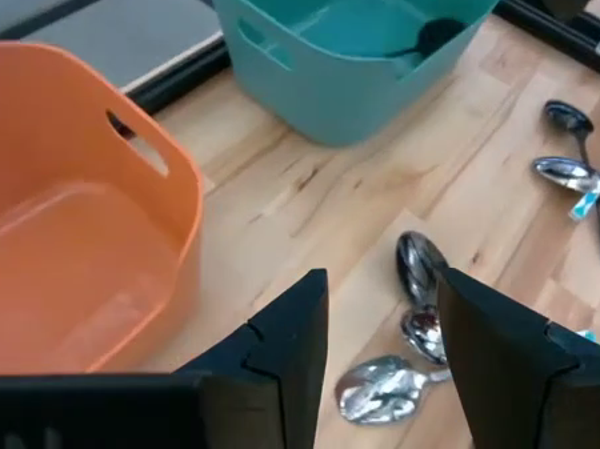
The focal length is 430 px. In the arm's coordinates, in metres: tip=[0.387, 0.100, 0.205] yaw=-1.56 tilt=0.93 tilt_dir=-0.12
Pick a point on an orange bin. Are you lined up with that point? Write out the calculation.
Orange bin: pixel (56, 223)
Spot straight below the gripper: (307, 412)
Error right in the picture ≈ -0.193 m
Error up in the picture ≈ 0.124 m
Picture right, in the arm's axes = (cos(yaw), sin(yaw)) = (cos(-1.56), sin(-1.56)) = (0.011, -1.000)
Picture up, in the arm's axes = (-sin(yaw), cos(yaw)) = (1.000, 0.011)
Move = error right · picture right + error up · picture up = -0.193 · (0.011, -1.000) + 0.124 · (1.000, 0.011) = (0.122, 0.194) m
New position = tip + move = (0.387, 0.100) + (0.122, 0.194) = (0.509, 0.294) m
Length of the move = √(0.122² + 0.194²) = 0.229 m
Lined up (within 0.02 m)? 0.229 ≥ 0.02, so no
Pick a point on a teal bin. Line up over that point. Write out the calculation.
Teal bin: pixel (315, 21)
Spot straight below the gripper: (307, 412)
Error right in the picture ≈ -0.011 m
Error up in the picture ≈ 0.392 m
Picture right, in the arm's axes = (cos(yaw), sin(yaw)) = (cos(-1.56), sin(-1.56)) = (0.011, -1.000)
Picture up, in the arm's axes = (-sin(yaw), cos(yaw)) = (1.000, 0.011)
Move = error right · picture right + error up · picture up = -0.011 · (0.011, -1.000) + 0.392 · (1.000, 0.011) = (0.392, 0.015) m
New position = tip + move = (0.387, 0.100) + (0.392, 0.015) = (0.779, 0.115) m
Length of the move = √(0.392² + 0.015²) = 0.392 m
Lined up before moving (within 0.02 m)? 0.392 ≥ 0.02, so no
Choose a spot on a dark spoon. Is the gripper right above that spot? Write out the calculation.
Dark spoon: pixel (567, 116)
Spot straight below the gripper: (307, 412)
Error right in the picture ≈ 0.256 m
Error up in the picture ≈ 0.284 m
Picture right, in the arm's axes = (cos(yaw), sin(yaw)) = (cos(-1.56), sin(-1.56)) = (0.011, -1.000)
Picture up, in the arm's axes = (-sin(yaw), cos(yaw)) = (1.000, 0.011)
Move = error right · picture right + error up · picture up = 0.256 · (0.011, -1.000) + 0.284 · (1.000, 0.011) = (0.287, -0.253) m
New position = tip + move = (0.387, 0.100) + (0.287, -0.253) = (0.674, -0.153) m
Length of the move = √(0.287² + (-0.253)²) = 0.383 m
Lined up (within 0.02 m)? 0.383 ≥ 0.02, so no
